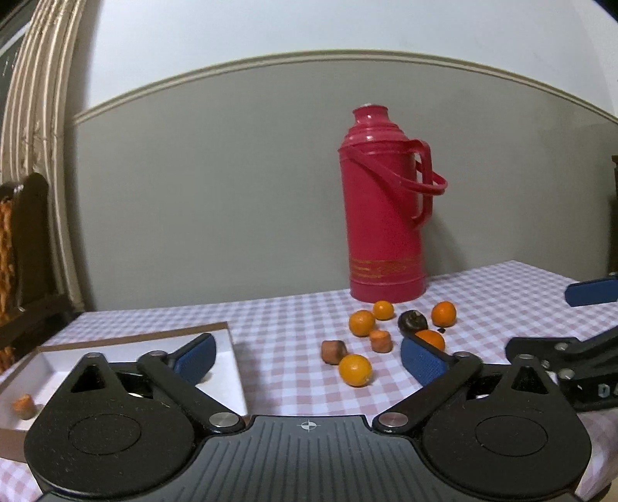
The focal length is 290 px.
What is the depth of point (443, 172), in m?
0.611
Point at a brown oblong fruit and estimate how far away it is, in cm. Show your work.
Location: (333, 351)
Opposite edges: (320, 352), (348, 352)
Apparent span = 348 - 320 = 28 px
Real span ~ 3.3 cm
Distance from the camera = focal length * real span / apparent span = 290 * 3.3 / 28 = 34.2 cm
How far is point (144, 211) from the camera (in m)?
0.604
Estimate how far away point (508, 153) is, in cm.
60.2
